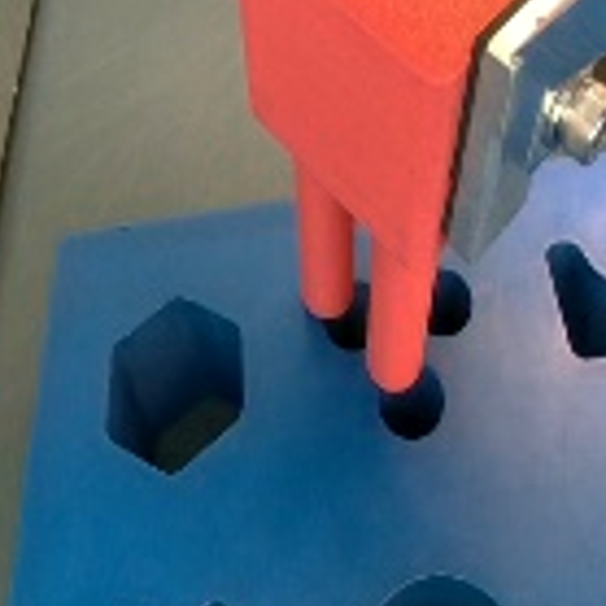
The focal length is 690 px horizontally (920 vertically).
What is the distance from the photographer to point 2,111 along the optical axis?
316 millimetres

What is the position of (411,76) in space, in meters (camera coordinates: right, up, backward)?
(0.018, 0.028, -0.112)

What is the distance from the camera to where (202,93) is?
1.058ft

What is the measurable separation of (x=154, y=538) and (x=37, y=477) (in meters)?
0.038

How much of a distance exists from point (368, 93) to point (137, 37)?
252 mm

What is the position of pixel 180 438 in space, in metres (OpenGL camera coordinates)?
(-0.043, -0.035, -0.246)

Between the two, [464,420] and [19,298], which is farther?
[19,298]

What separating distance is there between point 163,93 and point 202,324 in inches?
5.38

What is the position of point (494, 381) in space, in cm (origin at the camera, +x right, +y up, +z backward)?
(5.4, -1.7, -19.3)

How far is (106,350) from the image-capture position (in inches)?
8.23

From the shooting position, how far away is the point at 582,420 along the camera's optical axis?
0.608ft

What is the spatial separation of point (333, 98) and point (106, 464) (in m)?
0.108

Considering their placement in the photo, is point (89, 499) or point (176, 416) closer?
point (89, 499)

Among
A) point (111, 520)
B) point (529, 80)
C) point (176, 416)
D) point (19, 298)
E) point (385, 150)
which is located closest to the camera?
point (529, 80)

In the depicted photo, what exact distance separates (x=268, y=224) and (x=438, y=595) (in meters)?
0.099

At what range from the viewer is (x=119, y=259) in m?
0.223

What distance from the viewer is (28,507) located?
0.191 m

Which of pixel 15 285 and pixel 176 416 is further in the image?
pixel 15 285

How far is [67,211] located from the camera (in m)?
0.299

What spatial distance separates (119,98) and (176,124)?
3.3 cm

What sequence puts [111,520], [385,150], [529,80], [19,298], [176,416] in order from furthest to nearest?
[19,298], [176,416], [111,520], [385,150], [529,80]

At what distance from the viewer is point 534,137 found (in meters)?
0.117

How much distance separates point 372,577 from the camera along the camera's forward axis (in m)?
0.174
